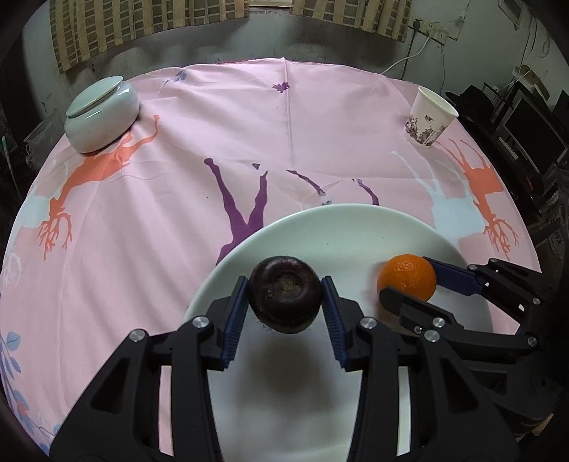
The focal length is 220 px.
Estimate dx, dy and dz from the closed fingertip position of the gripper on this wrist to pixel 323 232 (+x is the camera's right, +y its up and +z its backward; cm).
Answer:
(2.9, 3.0, -2.8)

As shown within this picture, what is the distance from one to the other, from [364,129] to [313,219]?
8.01 inches

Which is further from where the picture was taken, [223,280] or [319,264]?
[319,264]

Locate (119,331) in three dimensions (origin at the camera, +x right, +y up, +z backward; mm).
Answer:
(-134, -86, -124)

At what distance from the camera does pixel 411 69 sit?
71.6cm

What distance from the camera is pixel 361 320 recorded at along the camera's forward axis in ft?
0.257

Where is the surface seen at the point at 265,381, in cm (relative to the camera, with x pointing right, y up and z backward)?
(-1.3, -10.5, -11.9)

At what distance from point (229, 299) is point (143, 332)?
1.70 inches

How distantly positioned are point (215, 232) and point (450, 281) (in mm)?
193

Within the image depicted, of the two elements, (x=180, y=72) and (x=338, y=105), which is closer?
(x=338, y=105)

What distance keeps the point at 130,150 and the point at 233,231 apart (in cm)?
19.5

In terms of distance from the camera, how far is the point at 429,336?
6.3 cm

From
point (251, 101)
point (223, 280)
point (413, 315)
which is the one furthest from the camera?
point (251, 101)

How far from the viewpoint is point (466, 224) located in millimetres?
205

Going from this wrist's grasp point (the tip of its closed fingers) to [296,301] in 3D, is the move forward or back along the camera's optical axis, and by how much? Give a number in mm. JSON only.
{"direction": "back", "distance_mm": 25}

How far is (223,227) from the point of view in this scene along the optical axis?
18.2cm

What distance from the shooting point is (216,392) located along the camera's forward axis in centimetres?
10.5

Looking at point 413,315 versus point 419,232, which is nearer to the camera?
point 413,315

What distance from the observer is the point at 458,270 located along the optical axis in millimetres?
117

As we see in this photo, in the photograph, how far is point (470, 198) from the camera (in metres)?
0.226

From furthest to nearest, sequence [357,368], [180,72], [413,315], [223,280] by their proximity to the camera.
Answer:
[180,72], [223,280], [413,315], [357,368]

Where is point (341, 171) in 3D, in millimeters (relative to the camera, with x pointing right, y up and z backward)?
(63, 59, -231)

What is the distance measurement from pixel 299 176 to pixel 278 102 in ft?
0.515

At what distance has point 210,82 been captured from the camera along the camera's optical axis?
0.314 metres

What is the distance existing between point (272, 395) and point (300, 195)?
0.547ft

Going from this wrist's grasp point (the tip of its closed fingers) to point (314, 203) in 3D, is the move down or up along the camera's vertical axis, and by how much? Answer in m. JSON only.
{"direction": "up", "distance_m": 0.055}

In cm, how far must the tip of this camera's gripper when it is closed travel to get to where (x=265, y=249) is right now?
2.6
